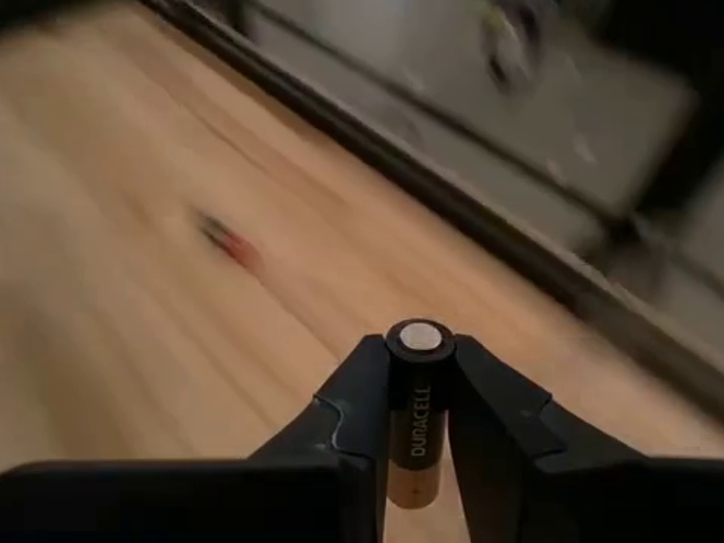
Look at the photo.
1. Tell me the distance between the surface at (210, 110) and the surface at (576, 79). Use m.
around 1.877 m
2. Tell me the distance between the surface at (11, 424) and the surface at (118, 483). Use m.
around 0.296 m
3. Tell me the distance between the surface at (142, 456) and the surface at (181, 328). Use m.
around 0.078 m
4. How far from the camera would you say the surface at (575, 30) is (m)?
around 2.140 m
5. How much further from the lens than the surface at (118, 483) is the surface at (181, 328) (m)?
around 0.267 m
6. The surface at (210, 110) — depth (m)?
around 0.435 m
7. What's the camera depth reading for the surface at (142, 456) (m)?
around 0.256 m
